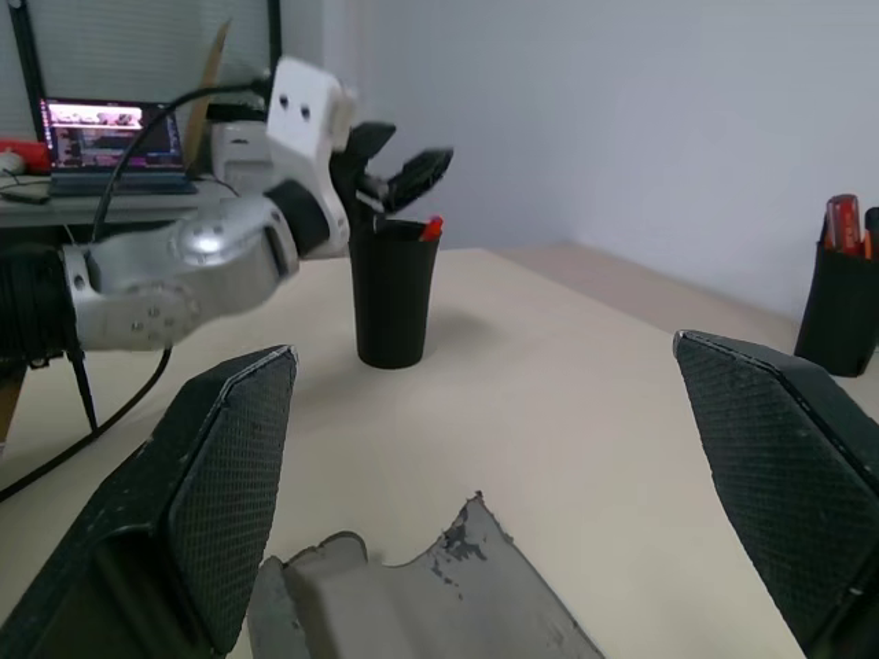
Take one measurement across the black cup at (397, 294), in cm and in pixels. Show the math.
Real size ≈ 6.7 cm
Endpoints: (353, 289), (429, 299)
Size in the image = √((429 - 353)² + (299 - 289)²) = 77 px
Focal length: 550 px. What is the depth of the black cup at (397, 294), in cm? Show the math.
Distance = focal length × real size / size in the image = 550 × 6.7 / 77 = 47.9 cm
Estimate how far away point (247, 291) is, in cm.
33.0
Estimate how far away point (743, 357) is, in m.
0.080
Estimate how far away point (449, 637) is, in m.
0.240
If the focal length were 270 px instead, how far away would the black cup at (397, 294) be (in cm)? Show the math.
Distance = focal length × real size / size in the image = 270 × 6.7 / 77 = 23.5 cm
